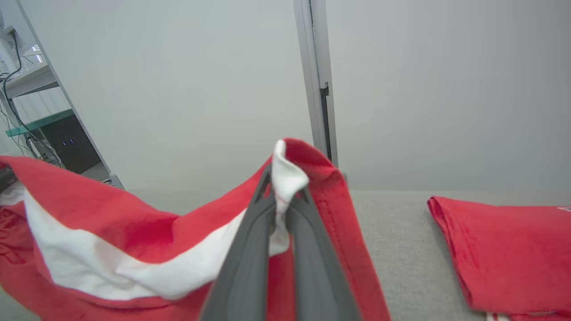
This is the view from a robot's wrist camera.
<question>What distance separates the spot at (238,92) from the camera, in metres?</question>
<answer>The spot at (238,92) sits about 0.649 metres away.</answer>
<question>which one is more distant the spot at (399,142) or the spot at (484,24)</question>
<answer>The spot at (399,142) sits farther back.</answer>
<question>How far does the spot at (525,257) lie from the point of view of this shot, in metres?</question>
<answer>It's 0.189 metres away.</answer>
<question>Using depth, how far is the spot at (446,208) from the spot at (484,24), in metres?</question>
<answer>Best guess: 0.421 metres.</answer>
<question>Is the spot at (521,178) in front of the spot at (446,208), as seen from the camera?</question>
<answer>no</answer>
